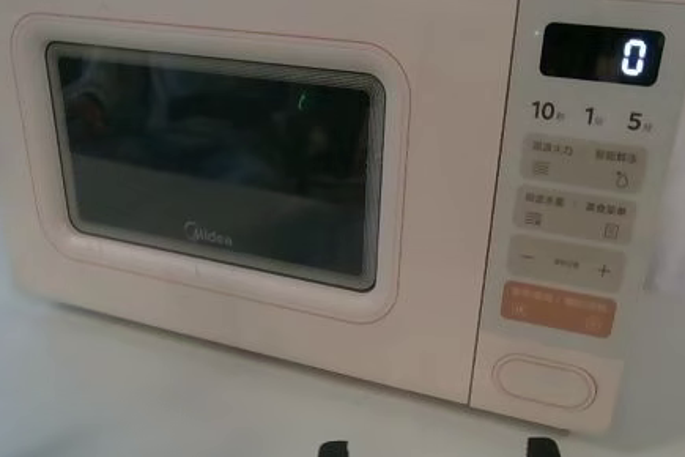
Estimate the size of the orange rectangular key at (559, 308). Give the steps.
Real size ≈ 5.9 cm
Endpoints: (502, 297), (613, 320)
Size in pixels = sqrt((613 - 502)^2 + (320 - 297)^2) = 113 px
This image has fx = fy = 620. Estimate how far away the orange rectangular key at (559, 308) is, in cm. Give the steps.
Distance from the camera = focal length * real size / size in pixels = 620 * 5.9 / 113 = 32.4 cm
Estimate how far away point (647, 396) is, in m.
0.41
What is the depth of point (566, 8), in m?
0.28
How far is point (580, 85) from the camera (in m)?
0.29
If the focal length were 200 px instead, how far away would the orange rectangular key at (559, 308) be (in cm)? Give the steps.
Distance from the camera = focal length * real size / size in pixels = 200 * 5.9 / 113 = 10.4 cm
